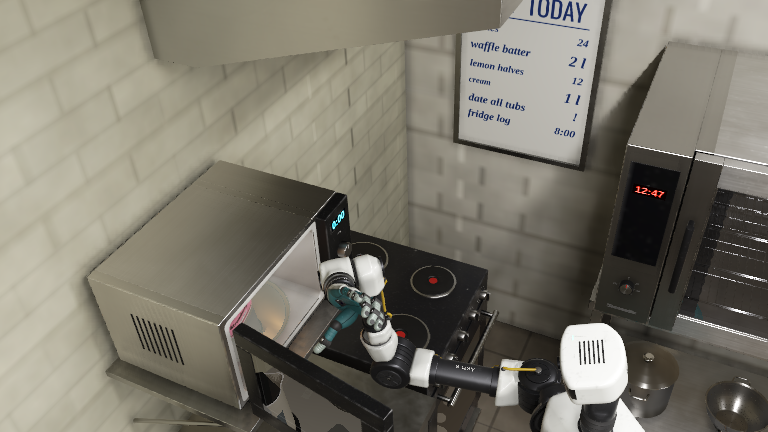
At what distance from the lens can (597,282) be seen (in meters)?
2.499

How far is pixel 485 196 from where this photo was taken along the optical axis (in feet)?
10.355

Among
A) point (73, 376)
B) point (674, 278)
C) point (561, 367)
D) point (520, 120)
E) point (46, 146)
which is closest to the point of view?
point (561, 367)

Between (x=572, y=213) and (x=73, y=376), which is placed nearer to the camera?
(x=73, y=376)

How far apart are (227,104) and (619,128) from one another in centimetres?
149.9

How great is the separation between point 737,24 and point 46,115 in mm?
2027

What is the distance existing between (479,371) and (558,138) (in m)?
1.426

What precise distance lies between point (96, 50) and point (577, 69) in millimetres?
1724

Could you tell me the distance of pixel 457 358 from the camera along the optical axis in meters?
2.434

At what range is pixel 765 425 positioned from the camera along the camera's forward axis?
272.7cm

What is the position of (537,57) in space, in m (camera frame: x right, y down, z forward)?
(0.562, -0.581, 2.648)

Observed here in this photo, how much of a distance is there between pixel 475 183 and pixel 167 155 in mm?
1667

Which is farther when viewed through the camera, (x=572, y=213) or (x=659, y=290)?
(x=572, y=213)

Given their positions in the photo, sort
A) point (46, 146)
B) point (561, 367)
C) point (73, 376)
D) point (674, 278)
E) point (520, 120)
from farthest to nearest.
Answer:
1. point (520, 120)
2. point (674, 278)
3. point (73, 376)
4. point (46, 146)
5. point (561, 367)

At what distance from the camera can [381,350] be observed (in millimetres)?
1607

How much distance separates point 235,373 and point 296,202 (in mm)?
434

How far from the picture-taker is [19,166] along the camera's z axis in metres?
1.371

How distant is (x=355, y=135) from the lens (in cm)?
268.2

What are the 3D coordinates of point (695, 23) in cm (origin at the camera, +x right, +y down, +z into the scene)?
(101.1, -62.5, 234.5)

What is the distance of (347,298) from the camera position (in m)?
1.320

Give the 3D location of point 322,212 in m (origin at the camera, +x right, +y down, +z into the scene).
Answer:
(-0.146, -0.008, 1.720)

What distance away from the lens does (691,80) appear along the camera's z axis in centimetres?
220.0

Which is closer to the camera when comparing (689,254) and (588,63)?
(689,254)
